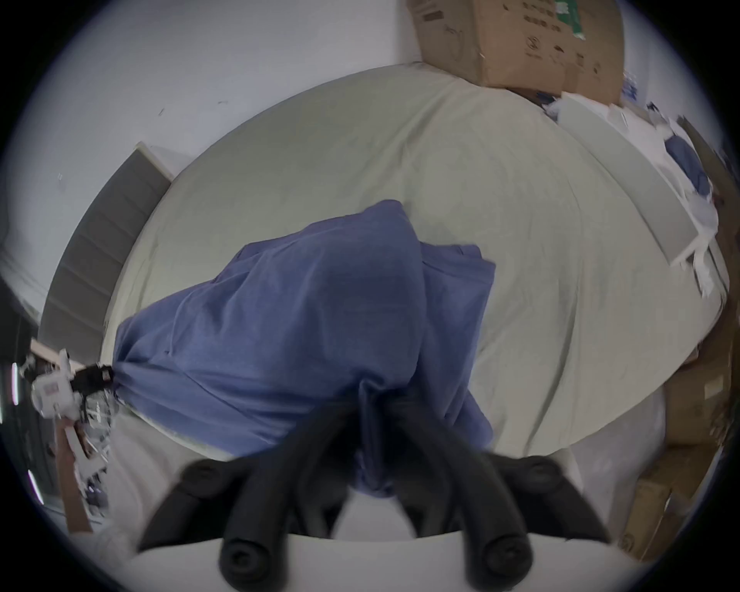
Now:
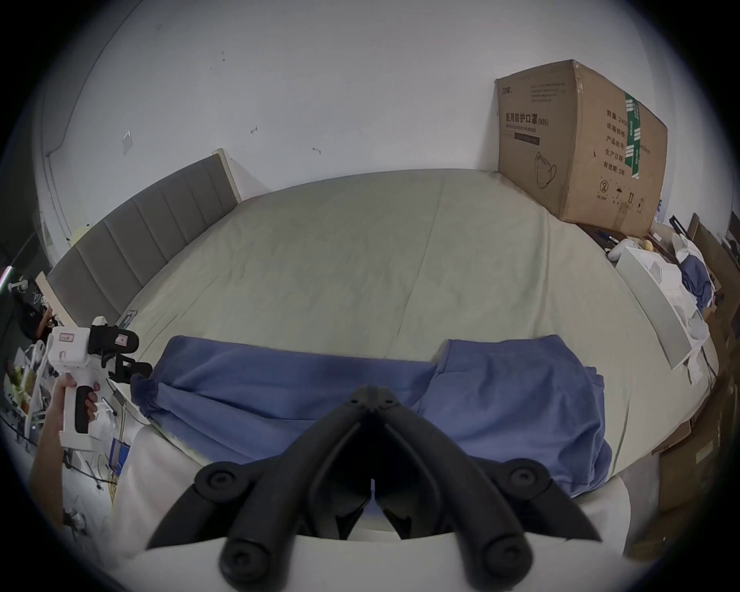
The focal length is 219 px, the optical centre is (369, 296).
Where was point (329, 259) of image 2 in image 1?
[204, 204]
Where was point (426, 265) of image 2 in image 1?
[270, 173]
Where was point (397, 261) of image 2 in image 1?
[248, 181]
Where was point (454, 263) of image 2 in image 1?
[299, 159]
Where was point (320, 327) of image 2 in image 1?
[181, 271]
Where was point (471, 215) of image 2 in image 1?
[352, 104]
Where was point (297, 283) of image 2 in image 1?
[179, 238]
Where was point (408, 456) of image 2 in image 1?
on the gripper
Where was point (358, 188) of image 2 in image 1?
[259, 122]
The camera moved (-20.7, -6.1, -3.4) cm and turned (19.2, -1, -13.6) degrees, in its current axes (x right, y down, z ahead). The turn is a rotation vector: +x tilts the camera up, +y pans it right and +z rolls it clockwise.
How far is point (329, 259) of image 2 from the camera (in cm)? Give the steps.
Same point in image 1: (204, 204)
Lens distortion: too large to triangulate
Depth by eye ≈ 42.7 cm
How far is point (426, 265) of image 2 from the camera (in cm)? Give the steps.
Same point in image 1: (270, 173)
Lens distortion: too large to triangulate
Depth by eye ≈ 36.6 cm
